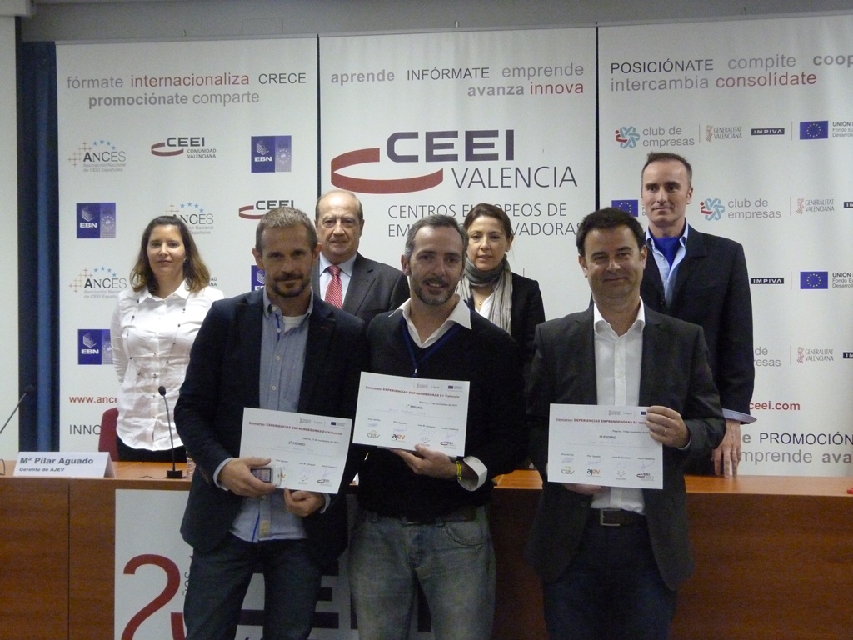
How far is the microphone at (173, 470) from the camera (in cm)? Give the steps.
Opposite edges: (164, 387), (173, 479)
Physical size parallel to the image plane ≈ 29.7 cm
Size in pixels = sqrt((173 - 164)^2 + (479 - 387)^2) = 92 px
Focal length ≈ 1260 px
Distance = focal length * physical size / size in pixels = 1260 * 29.7 / 92 = 406.8 cm
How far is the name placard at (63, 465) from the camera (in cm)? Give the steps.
Opposite edges: (15, 465), (112, 465)
Physical size parallel to the image plane ≈ 31.4 cm
Size in pixels = 112 - 15 = 97 px
Distance = focal length * physical size / size in pixels = 1260 * 31.4 / 97 = 407.9 cm
